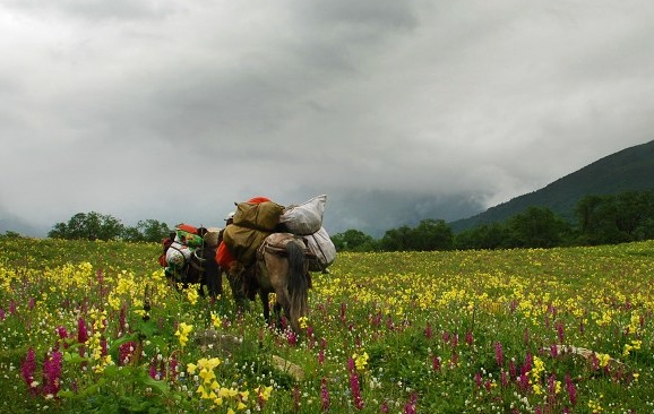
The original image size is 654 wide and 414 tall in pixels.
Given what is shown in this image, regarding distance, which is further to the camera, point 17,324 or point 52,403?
point 17,324

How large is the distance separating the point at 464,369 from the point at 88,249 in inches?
1293

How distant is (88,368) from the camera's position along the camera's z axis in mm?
5761

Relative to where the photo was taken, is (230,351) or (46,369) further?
(230,351)

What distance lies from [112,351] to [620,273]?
31574mm

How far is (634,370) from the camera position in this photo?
871 cm

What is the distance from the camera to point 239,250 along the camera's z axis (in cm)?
1132

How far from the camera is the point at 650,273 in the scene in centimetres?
3071

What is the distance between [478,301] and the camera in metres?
16.8

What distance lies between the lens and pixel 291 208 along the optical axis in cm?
1107

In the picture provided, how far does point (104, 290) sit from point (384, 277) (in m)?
16.7

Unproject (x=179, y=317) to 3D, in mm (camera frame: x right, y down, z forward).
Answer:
(-2520, 1901, 10231)

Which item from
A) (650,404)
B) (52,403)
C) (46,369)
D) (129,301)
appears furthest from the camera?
(129,301)

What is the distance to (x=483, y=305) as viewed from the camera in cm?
1448

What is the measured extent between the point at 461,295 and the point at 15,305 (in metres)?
11.9

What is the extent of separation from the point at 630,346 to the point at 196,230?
9.72m

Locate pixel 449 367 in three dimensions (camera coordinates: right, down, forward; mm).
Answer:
(1879, 2439, 8623)

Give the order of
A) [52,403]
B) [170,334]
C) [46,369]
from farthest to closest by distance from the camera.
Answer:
[170,334] > [52,403] > [46,369]

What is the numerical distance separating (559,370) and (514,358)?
2.49ft

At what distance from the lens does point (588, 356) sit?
8927 millimetres

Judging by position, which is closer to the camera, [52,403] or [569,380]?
[52,403]

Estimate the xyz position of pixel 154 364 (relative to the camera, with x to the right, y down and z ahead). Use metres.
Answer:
(-1.74, 1.60, 6.07)

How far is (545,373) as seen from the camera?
832 cm
